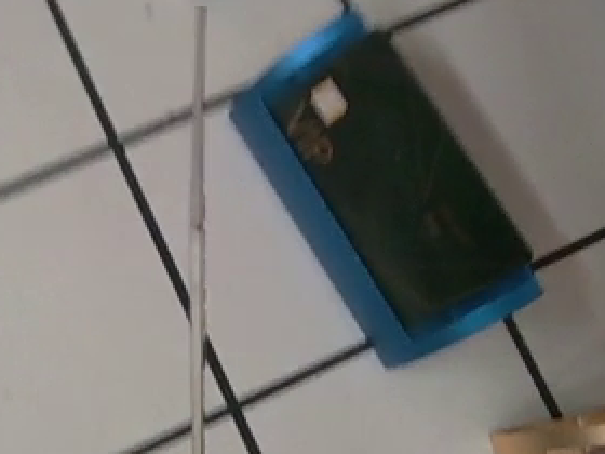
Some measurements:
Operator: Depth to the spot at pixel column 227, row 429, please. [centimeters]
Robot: Its depth is about 28.5 cm.
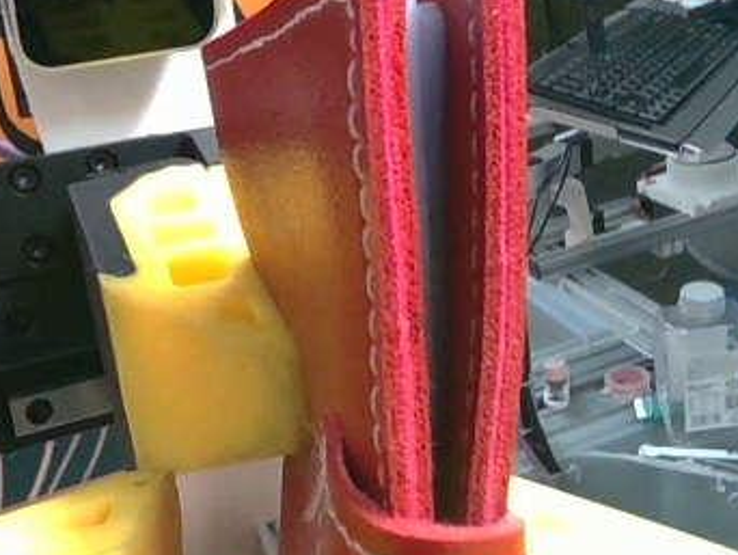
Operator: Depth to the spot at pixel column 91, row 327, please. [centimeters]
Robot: Its depth is about 18.6 cm.
